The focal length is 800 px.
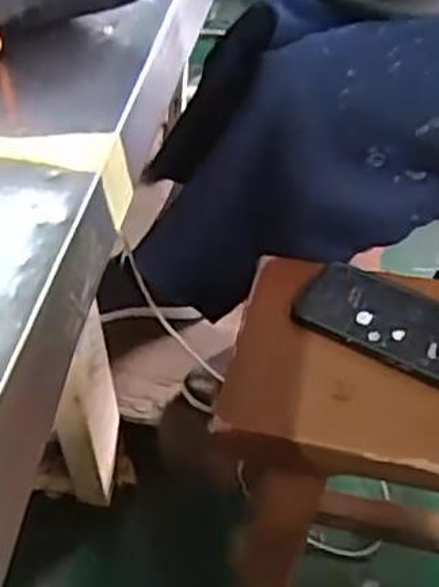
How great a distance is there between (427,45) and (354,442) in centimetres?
33.6

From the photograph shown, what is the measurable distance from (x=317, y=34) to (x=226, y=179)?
0.152 meters

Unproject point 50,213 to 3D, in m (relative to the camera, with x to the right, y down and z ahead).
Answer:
(-0.097, -0.046, 0.455)

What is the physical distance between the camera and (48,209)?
0.457 metres

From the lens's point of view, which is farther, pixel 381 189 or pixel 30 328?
pixel 381 189

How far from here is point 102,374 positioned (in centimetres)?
91.1

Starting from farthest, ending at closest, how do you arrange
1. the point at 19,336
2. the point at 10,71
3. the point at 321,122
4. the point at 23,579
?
the point at 23,579
the point at 321,122
the point at 10,71
the point at 19,336

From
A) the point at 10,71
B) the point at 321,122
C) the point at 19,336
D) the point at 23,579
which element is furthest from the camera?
the point at 23,579

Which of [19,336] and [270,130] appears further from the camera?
[270,130]

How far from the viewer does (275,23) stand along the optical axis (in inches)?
31.59

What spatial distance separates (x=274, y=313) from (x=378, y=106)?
19.4cm

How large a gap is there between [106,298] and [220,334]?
172 millimetres

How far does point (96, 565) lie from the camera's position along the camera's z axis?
98.2 centimetres

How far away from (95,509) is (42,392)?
0.663m

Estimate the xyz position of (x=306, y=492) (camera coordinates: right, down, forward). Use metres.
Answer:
(0.071, 0.163, 0.672)

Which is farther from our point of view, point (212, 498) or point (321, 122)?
point (212, 498)

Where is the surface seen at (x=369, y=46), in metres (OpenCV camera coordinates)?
(0.127, -0.211, 0.699)

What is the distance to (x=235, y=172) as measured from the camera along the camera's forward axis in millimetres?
733

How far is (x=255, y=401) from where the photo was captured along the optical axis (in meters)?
0.631

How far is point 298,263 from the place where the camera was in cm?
71.4

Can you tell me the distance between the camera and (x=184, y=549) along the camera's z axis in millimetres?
1027

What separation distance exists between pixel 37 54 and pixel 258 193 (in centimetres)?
24.4

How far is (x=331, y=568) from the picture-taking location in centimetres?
99.0
